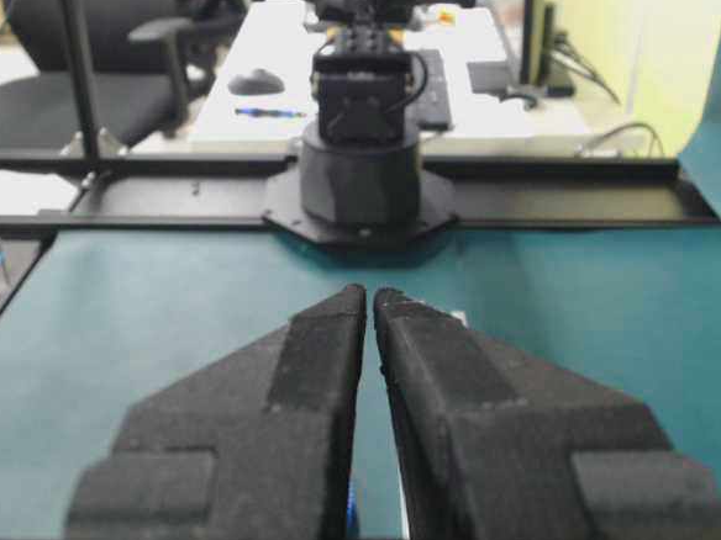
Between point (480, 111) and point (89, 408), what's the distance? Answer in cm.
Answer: approx. 82.0 centimetres
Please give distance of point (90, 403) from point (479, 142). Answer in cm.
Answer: approx. 69.7 centimetres
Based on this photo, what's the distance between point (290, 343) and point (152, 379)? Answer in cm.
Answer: approx. 51.7 centimetres
